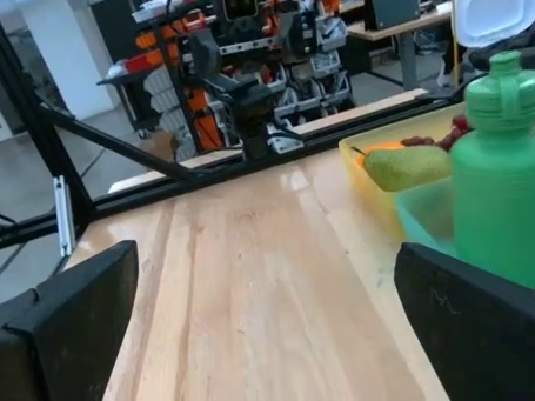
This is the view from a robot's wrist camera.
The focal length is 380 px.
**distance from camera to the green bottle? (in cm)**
25.6

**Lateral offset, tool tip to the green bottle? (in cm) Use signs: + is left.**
-18.1

